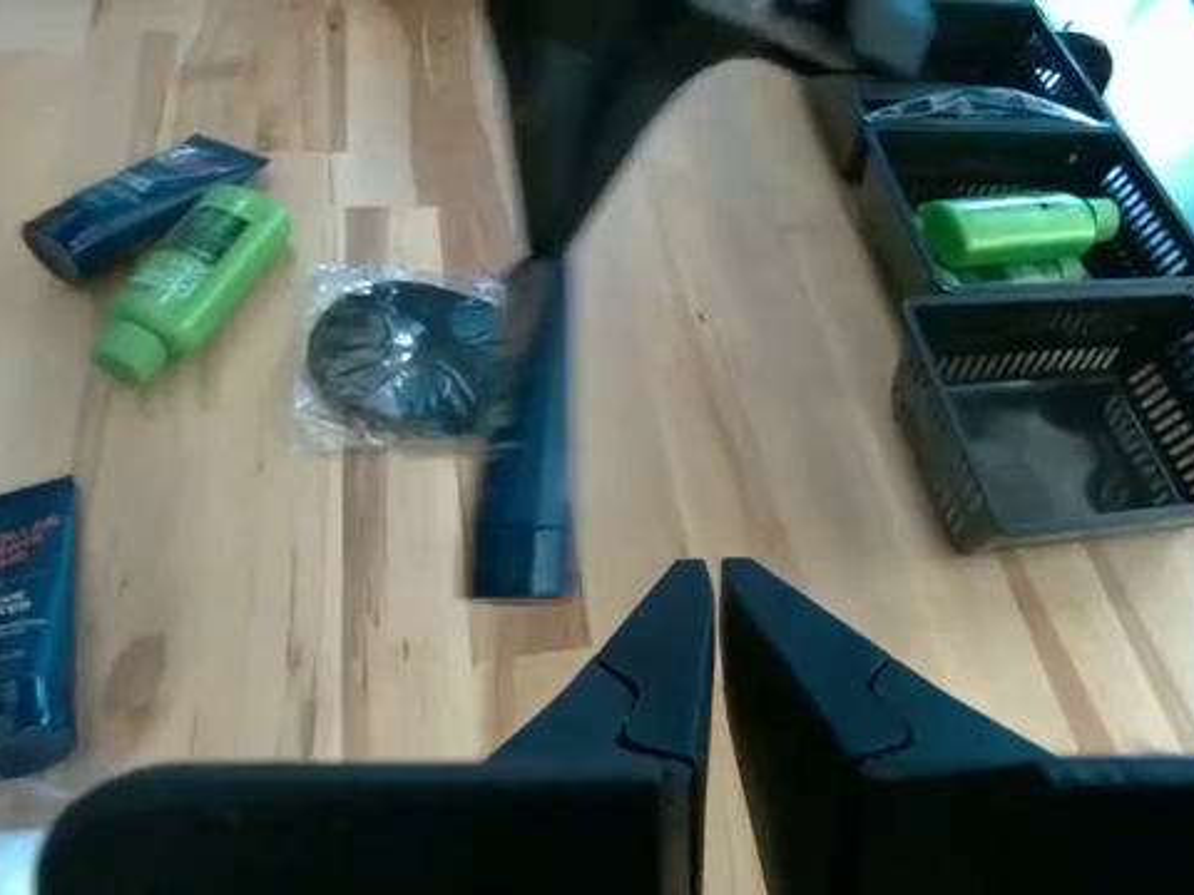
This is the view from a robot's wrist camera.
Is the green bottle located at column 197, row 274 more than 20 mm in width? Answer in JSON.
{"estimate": true}

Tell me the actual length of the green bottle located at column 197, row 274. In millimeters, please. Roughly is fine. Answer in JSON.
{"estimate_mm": 99}

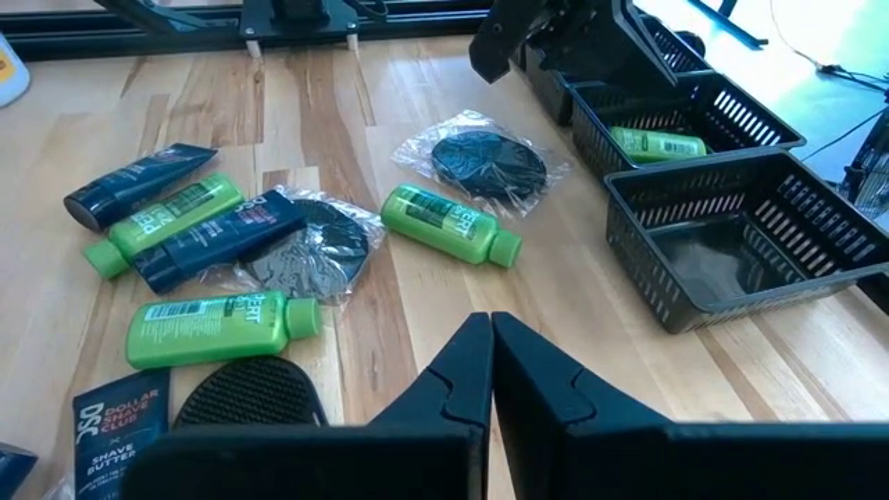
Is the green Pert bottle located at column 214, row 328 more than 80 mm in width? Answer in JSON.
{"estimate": false}

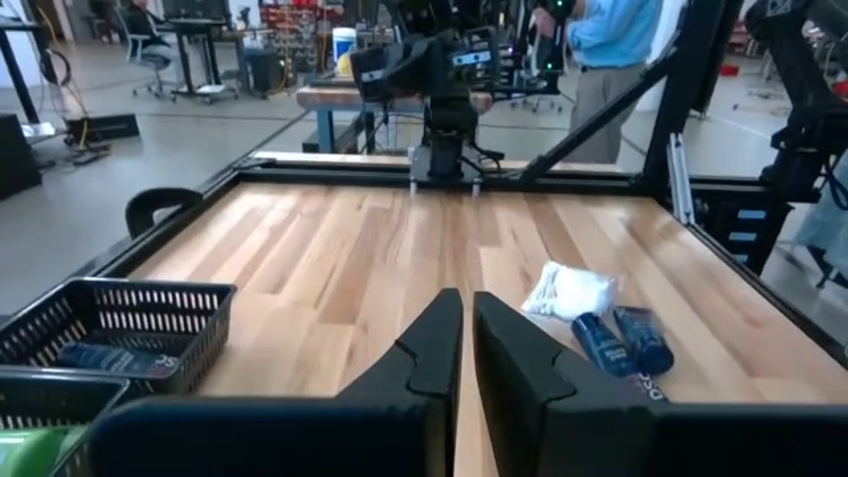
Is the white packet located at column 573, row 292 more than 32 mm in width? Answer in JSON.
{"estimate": true}

